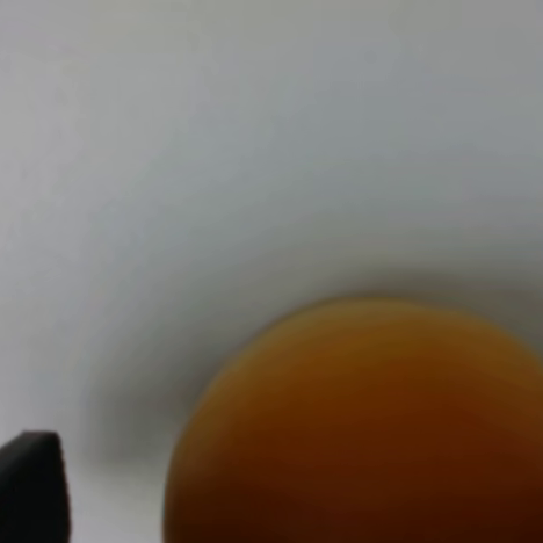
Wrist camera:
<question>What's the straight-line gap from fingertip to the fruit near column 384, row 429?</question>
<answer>It measures 1.7 cm.</answer>
